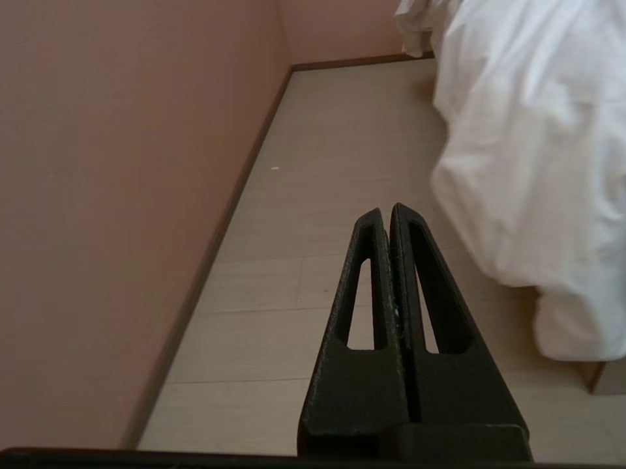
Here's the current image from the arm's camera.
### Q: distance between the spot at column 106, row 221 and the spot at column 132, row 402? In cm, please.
36.3

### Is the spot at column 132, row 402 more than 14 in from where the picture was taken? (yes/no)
yes

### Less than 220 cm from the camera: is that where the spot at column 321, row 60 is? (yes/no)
no

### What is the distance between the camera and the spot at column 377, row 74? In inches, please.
98.1

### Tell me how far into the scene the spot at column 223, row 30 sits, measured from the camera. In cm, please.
154.6

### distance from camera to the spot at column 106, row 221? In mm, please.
837

